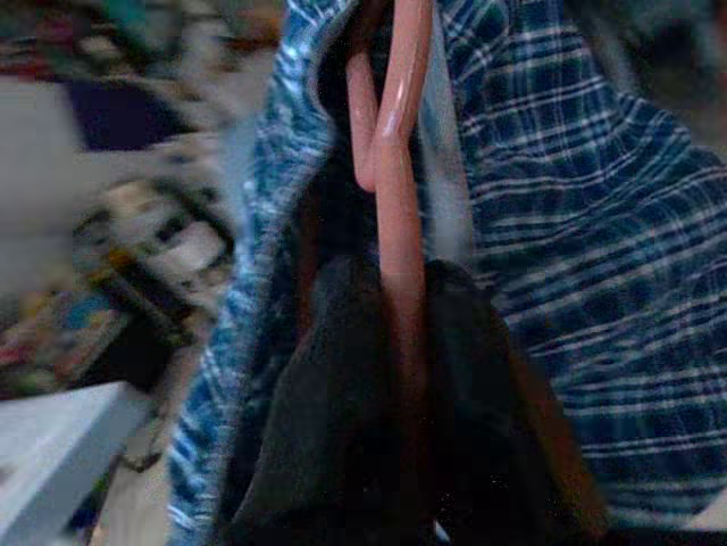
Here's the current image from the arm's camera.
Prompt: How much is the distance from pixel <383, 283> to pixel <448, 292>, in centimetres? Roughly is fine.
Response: ~1 centimetre

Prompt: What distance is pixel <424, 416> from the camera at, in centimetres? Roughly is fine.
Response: ~7 centimetres

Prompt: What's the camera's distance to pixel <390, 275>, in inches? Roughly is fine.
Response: ~3 inches

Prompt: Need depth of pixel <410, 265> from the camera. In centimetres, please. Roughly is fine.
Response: ~8 centimetres

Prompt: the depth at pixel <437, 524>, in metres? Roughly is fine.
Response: ~0.06 metres

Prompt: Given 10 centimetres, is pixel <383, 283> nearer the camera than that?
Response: yep

